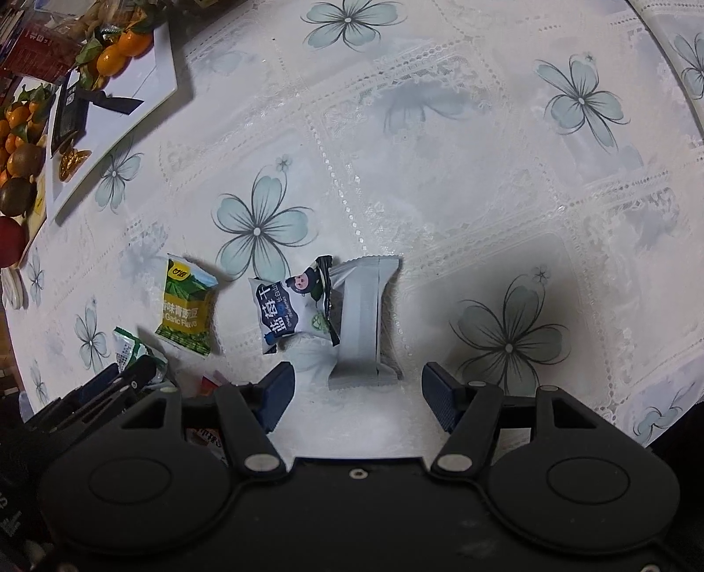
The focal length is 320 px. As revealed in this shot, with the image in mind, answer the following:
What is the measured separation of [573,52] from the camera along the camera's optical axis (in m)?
0.16

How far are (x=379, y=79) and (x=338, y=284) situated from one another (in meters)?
0.14

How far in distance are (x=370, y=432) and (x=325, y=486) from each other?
0.17 m

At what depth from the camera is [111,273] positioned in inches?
9.84

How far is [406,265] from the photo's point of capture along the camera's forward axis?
198 mm

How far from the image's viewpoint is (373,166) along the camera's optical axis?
7.76 inches

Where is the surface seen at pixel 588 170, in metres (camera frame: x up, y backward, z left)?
(0.077, -0.168, -0.150)

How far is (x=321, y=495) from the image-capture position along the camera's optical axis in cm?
4.8

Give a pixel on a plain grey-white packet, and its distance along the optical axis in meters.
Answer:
(363, 321), 0.182 meters

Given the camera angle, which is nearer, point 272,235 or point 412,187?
point 412,187

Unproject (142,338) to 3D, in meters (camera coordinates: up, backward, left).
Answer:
(-0.045, -0.246, 0.197)

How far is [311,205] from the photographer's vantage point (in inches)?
8.15

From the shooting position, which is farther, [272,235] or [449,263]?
[272,235]

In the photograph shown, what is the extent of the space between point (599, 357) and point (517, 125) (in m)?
0.16

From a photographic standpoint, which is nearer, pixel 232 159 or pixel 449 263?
pixel 449 263

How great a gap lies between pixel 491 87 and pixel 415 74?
0.171ft

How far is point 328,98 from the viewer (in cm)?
19.9

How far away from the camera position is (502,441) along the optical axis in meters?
0.18
